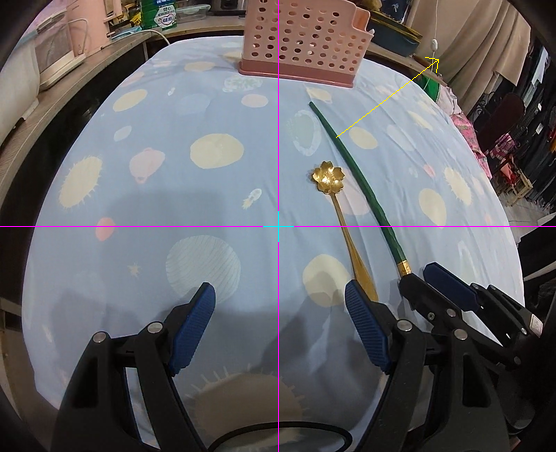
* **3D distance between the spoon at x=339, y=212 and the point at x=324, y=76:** 24 cm.
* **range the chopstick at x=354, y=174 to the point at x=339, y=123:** 8 cm.
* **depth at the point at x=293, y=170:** 17 cm.
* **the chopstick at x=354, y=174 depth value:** 18 cm.
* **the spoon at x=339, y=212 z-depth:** 16 cm.
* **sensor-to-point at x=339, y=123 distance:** 21 cm.
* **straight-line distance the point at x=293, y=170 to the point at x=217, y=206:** 7 cm.
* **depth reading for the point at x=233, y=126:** 19 cm.
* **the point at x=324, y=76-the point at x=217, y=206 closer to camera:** The point at x=217, y=206.
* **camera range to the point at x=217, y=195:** 15 cm.
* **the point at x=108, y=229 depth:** 12 cm.
